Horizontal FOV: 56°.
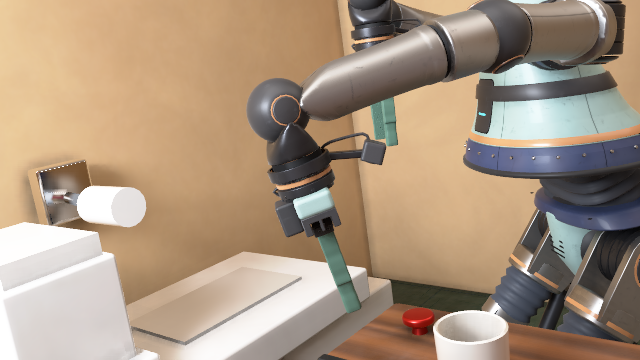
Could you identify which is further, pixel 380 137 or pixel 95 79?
pixel 95 79

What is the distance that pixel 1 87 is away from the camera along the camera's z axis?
5.483 feet

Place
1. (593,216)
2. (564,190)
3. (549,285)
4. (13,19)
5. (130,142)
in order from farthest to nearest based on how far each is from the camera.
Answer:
(130,142) → (13,19) → (549,285) → (564,190) → (593,216)

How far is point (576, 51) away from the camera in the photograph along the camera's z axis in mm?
828

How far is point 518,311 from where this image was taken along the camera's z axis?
136.7 cm

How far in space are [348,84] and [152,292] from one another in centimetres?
164.2

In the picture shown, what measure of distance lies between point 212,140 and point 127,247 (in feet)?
1.697

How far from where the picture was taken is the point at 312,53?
8.866 ft

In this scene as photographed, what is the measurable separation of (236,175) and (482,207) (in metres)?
1.082

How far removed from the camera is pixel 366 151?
0.632 metres

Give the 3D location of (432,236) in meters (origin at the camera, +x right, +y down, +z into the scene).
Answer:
(0.529, 0.266, 2.823)

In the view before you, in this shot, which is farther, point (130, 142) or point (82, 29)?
point (130, 142)

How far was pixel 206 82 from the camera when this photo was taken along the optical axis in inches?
87.96

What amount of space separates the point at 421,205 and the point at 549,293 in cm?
146.4

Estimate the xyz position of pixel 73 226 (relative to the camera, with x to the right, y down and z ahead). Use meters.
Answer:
(-0.757, 0.143, 1.842)

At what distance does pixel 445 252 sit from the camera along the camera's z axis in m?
2.800

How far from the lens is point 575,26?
2.599ft

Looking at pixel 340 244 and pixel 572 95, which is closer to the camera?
pixel 572 95

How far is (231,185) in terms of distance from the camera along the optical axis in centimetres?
234.0

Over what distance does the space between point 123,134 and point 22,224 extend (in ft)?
1.876

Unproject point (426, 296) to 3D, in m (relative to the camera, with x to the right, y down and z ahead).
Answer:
(0.495, 0.541, 2.787)

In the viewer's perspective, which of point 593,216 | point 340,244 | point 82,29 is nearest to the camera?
point 593,216

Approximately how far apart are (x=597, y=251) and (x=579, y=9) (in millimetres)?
529
